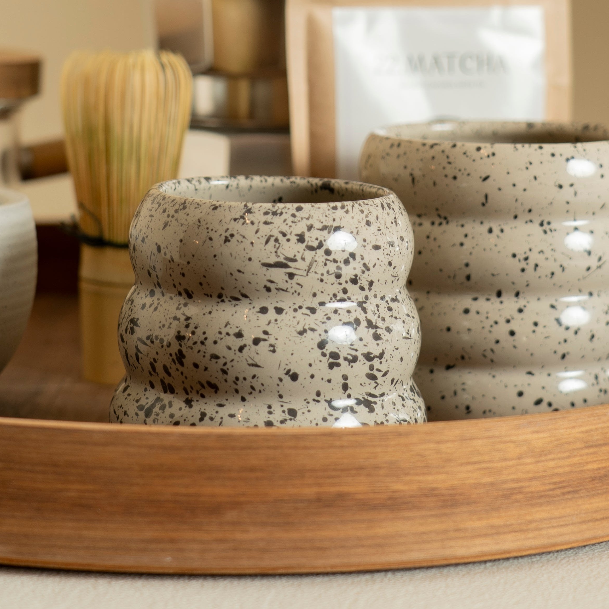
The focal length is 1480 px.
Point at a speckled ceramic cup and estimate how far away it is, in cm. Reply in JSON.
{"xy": [269, 305], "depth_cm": 38.7}
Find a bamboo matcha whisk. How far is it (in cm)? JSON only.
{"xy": [118, 174], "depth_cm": 49.3}
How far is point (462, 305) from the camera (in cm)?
44.2
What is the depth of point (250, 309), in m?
0.387
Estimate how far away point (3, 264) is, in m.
0.429
